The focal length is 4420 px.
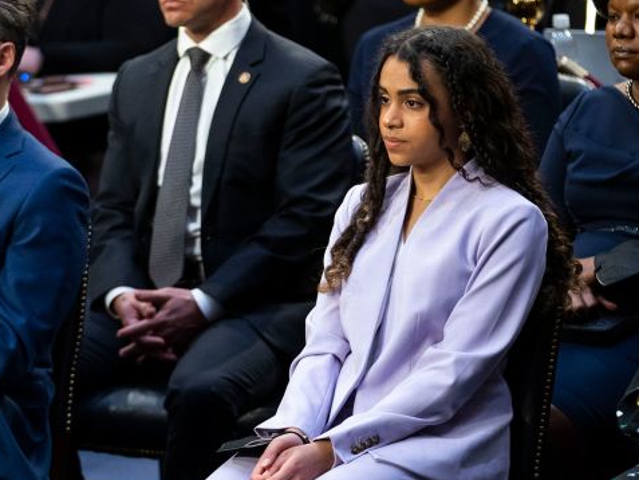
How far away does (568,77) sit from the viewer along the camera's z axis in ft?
32.1

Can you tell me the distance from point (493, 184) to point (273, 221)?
158 cm

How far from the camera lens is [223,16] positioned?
9.13 m

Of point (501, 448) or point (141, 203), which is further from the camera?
point (141, 203)

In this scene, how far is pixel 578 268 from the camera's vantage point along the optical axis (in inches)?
300

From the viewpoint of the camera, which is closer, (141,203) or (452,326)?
(452,326)

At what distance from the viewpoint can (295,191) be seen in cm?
884

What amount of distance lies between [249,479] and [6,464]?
0.63 m

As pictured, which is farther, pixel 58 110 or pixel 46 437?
pixel 58 110

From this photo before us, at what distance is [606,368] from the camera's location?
7.82 m

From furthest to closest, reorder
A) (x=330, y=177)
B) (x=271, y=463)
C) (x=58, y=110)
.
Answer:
(x=58, y=110), (x=330, y=177), (x=271, y=463)

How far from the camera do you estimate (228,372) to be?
325 inches

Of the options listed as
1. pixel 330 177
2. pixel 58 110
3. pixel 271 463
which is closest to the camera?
pixel 271 463

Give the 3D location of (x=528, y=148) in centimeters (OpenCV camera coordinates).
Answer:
(35, -15, 745)

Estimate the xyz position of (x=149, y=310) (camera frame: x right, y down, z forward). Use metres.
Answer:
(-0.33, 0.14, 8.65)

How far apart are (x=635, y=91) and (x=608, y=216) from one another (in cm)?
25

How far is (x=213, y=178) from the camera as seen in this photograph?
894cm

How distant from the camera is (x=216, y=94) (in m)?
9.08

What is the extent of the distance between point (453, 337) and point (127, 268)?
2.08 m

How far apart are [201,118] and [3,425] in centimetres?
159

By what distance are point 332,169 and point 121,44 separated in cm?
365

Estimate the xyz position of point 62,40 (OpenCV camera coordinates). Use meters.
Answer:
(-0.73, -0.57, 12.55)

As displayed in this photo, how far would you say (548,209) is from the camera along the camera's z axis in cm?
735
